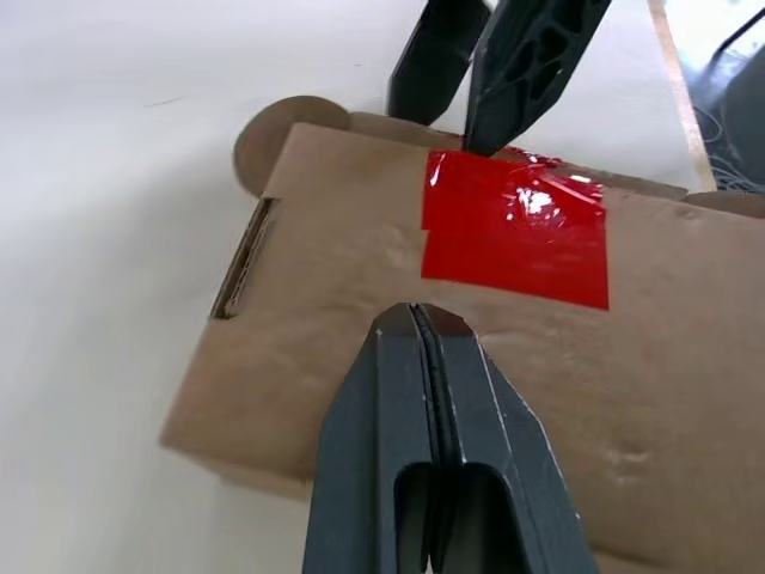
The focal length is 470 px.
Q1. Determine the physical width of the red tape. I need it in metres.
A1. about 0.046 m

Q2. I'd like the distance from the camera to the red tape. I need it in metres.
A2. about 0.119 m

